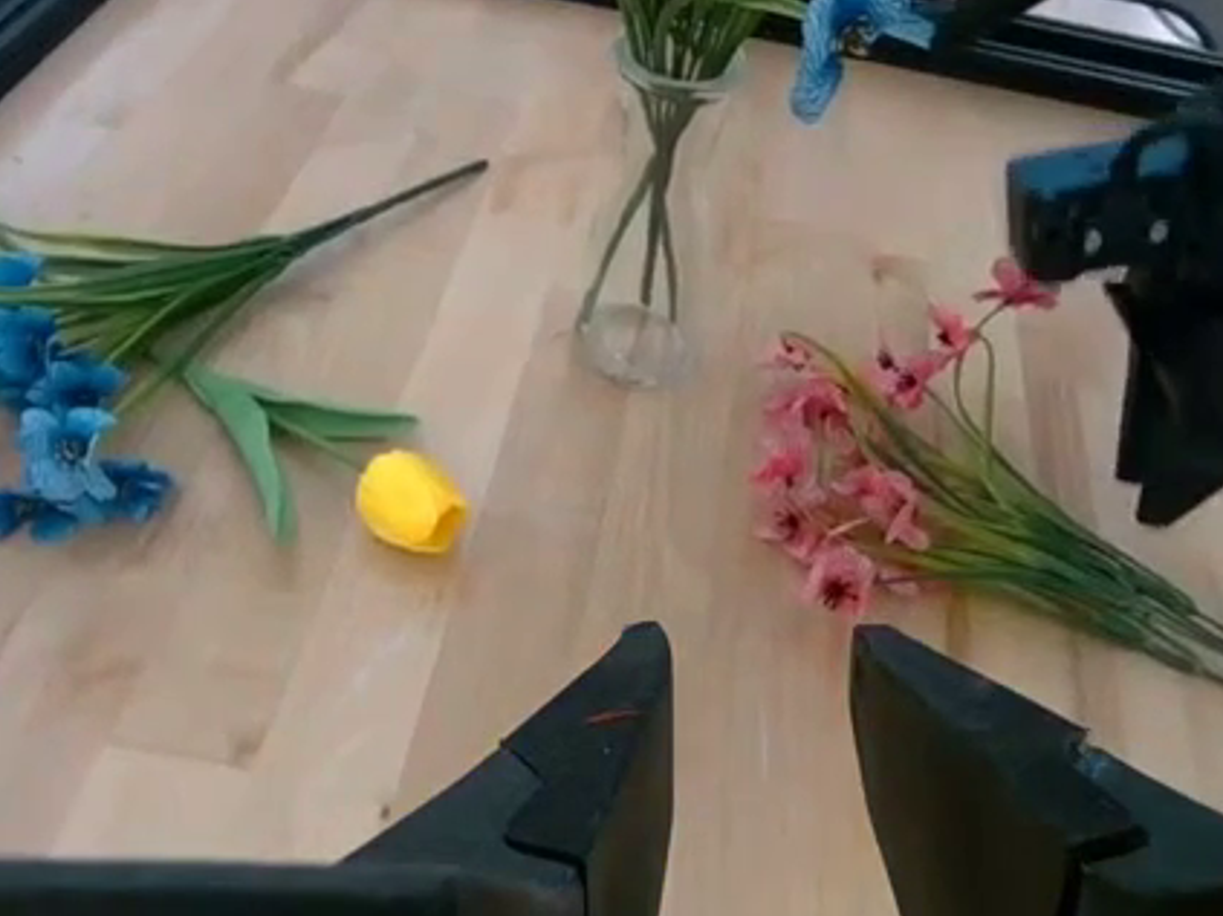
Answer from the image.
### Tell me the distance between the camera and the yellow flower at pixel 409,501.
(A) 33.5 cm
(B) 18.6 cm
(A) 33.5 cm

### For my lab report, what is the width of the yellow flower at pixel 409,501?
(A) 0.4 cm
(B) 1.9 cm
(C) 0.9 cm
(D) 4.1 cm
(D) 4.1 cm

